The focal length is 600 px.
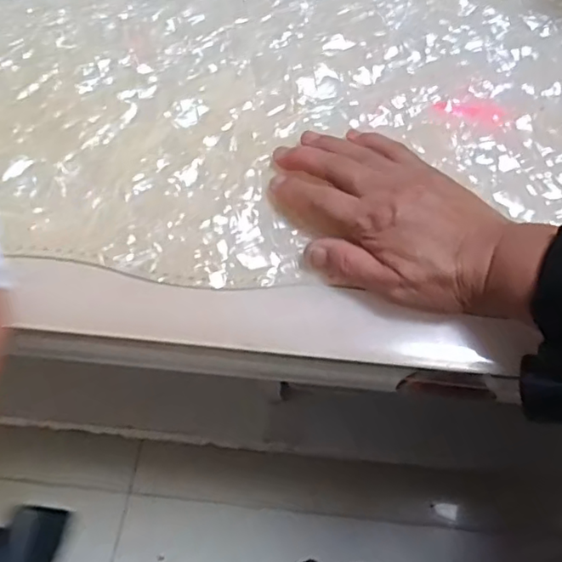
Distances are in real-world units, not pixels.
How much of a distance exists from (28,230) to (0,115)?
10.5 cm

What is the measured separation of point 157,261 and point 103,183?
0.073 meters

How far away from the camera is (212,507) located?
794mm

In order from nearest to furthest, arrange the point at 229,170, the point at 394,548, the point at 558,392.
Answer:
the point at 558,392 → the point at 229,170 → the point at 394,548

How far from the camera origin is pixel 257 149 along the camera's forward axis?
0.420 meters

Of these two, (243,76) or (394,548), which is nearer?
(243,76)

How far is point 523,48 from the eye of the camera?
45.1 cm

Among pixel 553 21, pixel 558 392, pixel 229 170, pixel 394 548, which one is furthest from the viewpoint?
pixel 394 548

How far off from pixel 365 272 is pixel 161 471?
21.07 inches

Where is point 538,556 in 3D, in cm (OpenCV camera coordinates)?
(30.6, 31.7, 75.1)

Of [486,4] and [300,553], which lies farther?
[300,553]

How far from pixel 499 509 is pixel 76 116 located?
65.2cm

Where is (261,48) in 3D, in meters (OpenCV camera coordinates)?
(-0.016, -0.187, 0.458)

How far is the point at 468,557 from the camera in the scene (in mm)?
765

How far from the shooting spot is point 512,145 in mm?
416

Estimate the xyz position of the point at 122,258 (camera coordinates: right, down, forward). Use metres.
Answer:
(-0.100, -0.017, 0.392)

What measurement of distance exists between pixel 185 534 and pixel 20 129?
53.7 cm

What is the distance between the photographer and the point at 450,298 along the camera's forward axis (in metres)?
0.346

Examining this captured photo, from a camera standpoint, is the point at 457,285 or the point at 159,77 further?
the point at 159,77

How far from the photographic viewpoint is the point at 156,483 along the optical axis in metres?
0.793

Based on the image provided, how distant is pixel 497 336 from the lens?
352mm

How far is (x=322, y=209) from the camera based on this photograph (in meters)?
0.363

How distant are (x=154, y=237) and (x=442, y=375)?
200 millimetres
